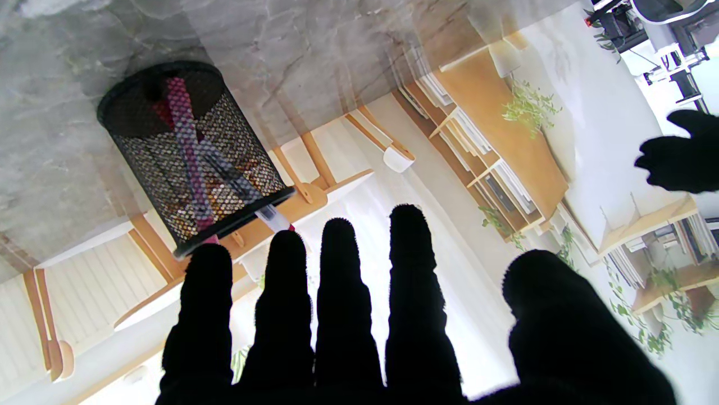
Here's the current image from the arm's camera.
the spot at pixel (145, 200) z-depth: 0.38 m.
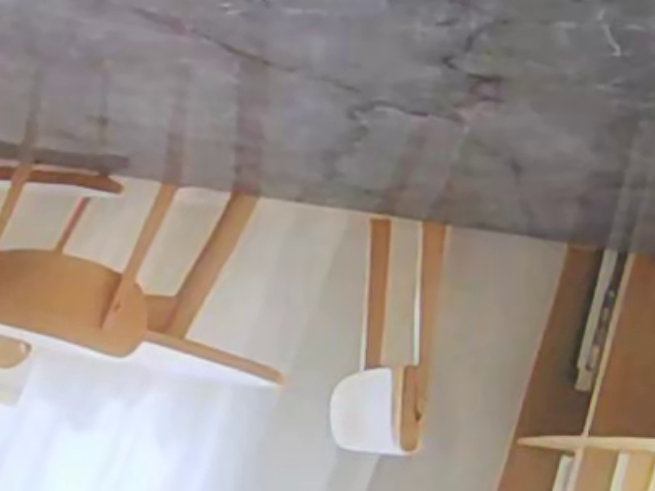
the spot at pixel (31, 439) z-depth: 0.51 m.
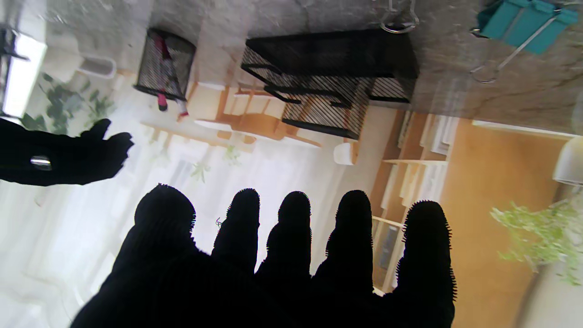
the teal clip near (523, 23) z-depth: 0.17 m.
